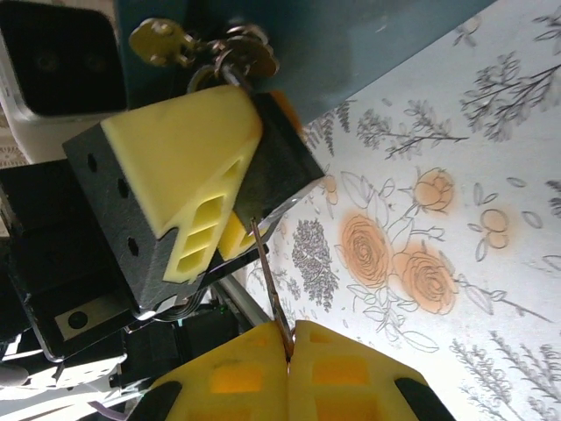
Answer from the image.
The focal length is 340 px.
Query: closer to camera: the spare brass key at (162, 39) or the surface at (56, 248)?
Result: The closer one is the spare brass key at (162, 39).
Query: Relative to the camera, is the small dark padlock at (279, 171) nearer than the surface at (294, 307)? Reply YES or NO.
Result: YES.
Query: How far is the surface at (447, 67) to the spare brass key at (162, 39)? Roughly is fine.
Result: Close to 0.10 m.
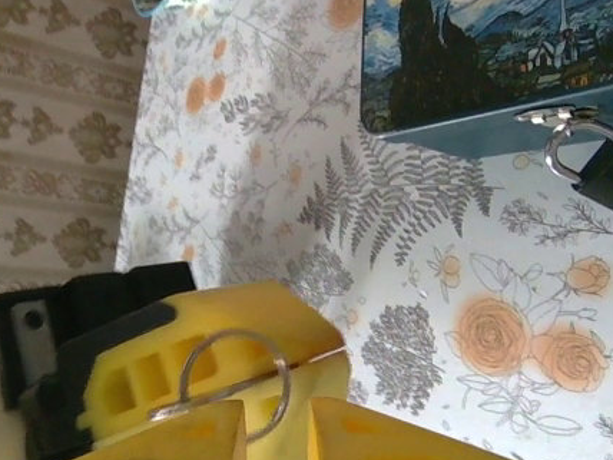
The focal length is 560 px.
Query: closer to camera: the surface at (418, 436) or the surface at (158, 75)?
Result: The closer one is the surface at (418, 436).
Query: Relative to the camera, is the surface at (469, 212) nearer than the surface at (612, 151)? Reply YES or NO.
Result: NO.
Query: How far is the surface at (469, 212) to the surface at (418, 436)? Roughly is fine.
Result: Close to 0.25 m.
